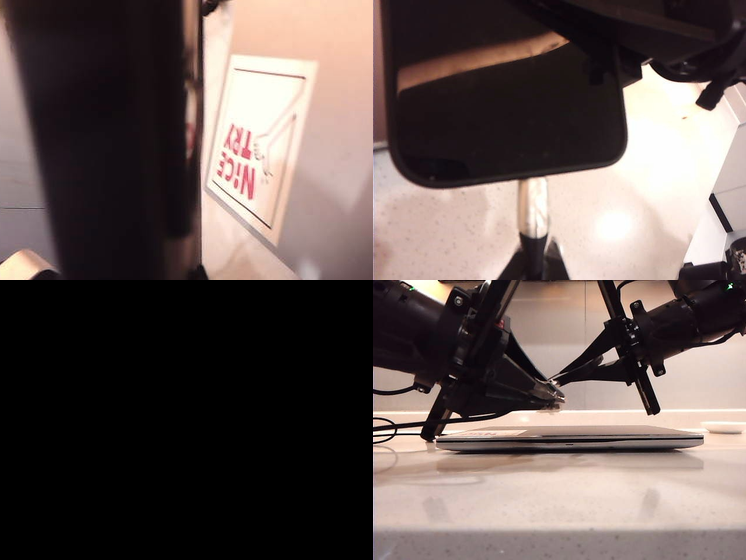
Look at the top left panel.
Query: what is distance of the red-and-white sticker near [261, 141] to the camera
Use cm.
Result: 21.1 centimeters
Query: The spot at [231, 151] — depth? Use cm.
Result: 24.3 centimeters
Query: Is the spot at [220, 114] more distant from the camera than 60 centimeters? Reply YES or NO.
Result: NO
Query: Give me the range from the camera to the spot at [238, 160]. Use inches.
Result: 9.2 inches
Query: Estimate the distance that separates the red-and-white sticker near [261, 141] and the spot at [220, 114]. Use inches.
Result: 2.3 inches
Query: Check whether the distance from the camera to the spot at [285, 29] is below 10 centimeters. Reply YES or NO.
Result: NO
